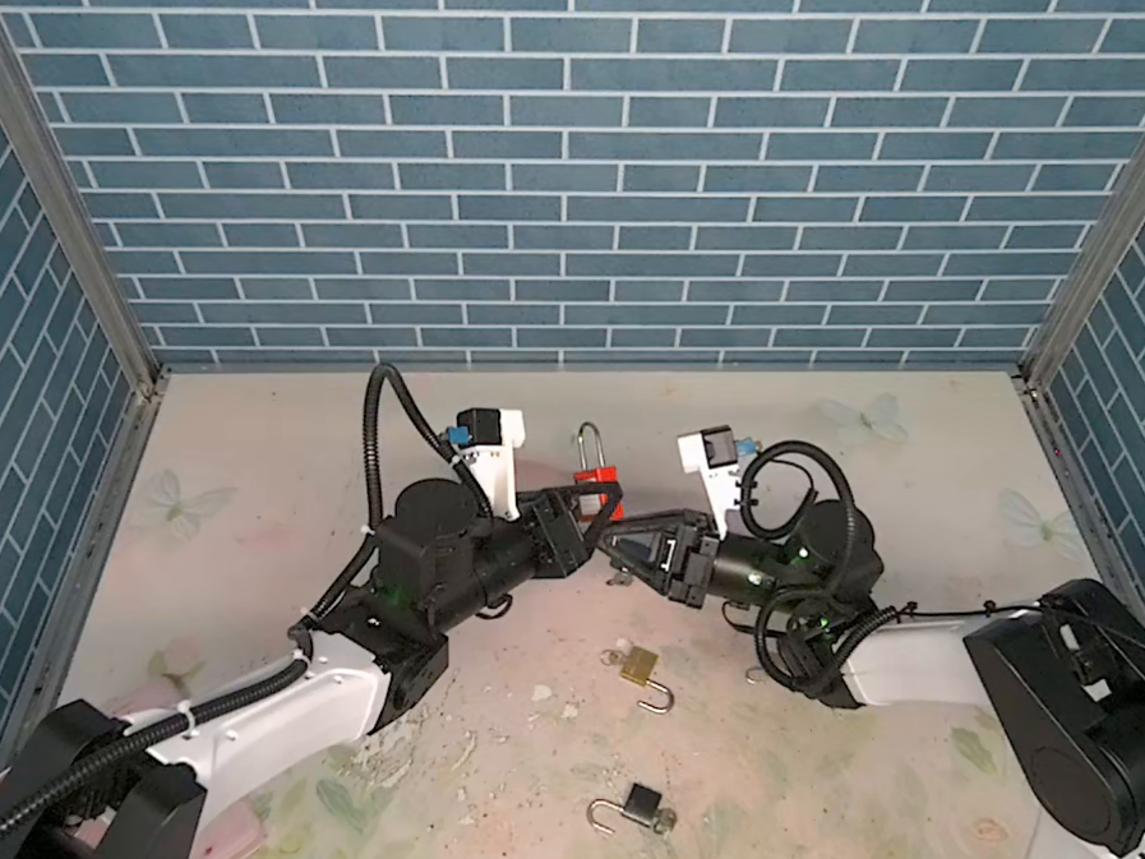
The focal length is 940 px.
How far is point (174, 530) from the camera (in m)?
1.082
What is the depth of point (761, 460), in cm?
77.8
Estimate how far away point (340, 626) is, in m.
0.649
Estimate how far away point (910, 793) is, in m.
0.889
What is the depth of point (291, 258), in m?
1.136
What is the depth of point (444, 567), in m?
0.656
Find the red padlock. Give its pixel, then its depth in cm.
(601, 476), 79.4 cm
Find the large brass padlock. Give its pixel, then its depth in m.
(638, 661), 0.961 m
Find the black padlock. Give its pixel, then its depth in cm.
(646, 806), 86.8 cm
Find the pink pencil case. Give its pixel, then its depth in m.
(238, 831), 0.829 m
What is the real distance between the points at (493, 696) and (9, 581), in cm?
51.6
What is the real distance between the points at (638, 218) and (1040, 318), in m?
0.559
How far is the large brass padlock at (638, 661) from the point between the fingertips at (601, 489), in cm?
23.6
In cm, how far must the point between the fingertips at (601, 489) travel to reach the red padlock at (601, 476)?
2.5
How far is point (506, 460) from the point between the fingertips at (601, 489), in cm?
10.9
